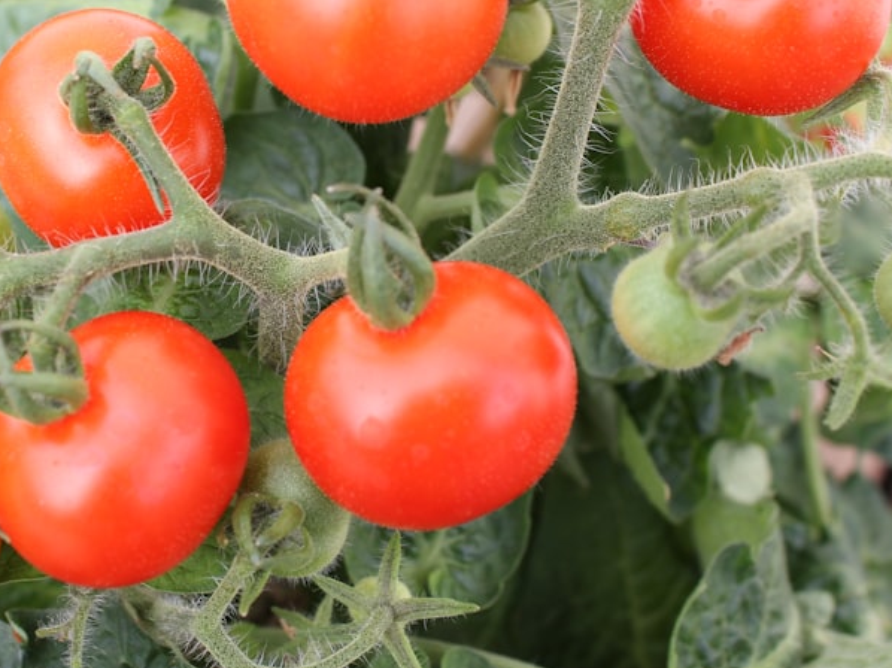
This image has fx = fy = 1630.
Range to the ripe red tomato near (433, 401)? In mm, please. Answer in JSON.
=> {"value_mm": 152}
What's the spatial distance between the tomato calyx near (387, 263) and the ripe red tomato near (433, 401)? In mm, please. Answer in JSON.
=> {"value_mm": 14}
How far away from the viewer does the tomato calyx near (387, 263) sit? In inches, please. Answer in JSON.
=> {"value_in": 6.0}
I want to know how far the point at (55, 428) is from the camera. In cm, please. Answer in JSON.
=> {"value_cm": 15.6}
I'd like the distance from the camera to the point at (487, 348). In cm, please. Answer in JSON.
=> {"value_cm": 15.3}
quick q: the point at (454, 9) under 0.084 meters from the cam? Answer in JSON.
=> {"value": false}
